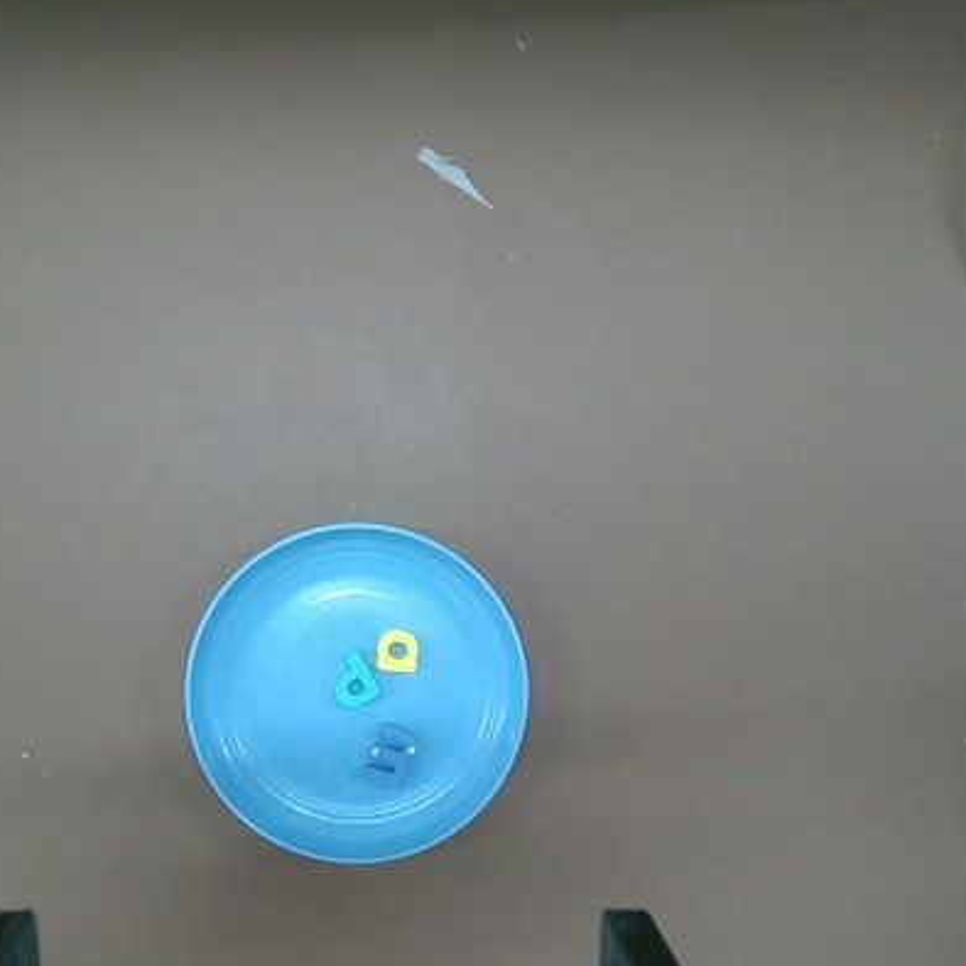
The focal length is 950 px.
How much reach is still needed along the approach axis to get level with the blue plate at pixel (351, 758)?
roughly 398 mm

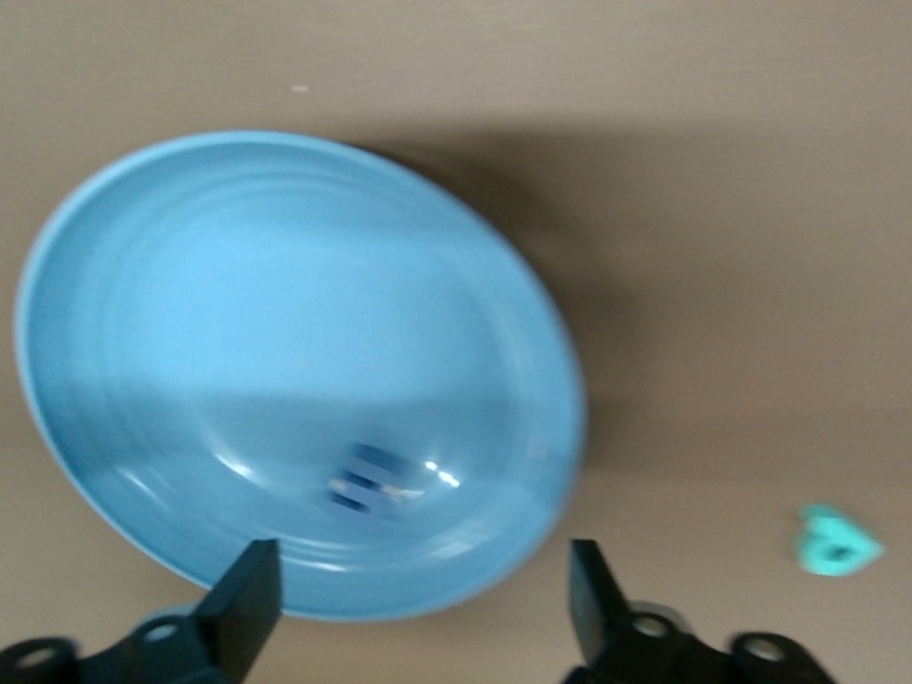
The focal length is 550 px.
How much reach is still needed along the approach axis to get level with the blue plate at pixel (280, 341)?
roughly 45 mm

